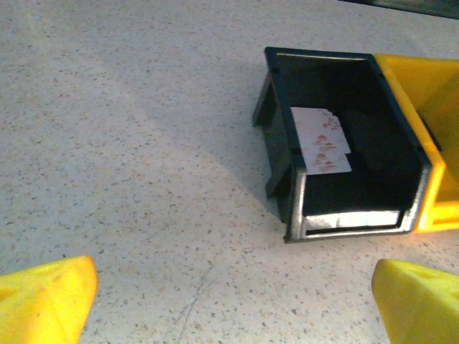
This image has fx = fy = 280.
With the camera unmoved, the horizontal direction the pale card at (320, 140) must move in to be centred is left.
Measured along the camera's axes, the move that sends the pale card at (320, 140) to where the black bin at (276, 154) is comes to 57 millimeters to the left, 19 millimeters down and 43 millimeters back.
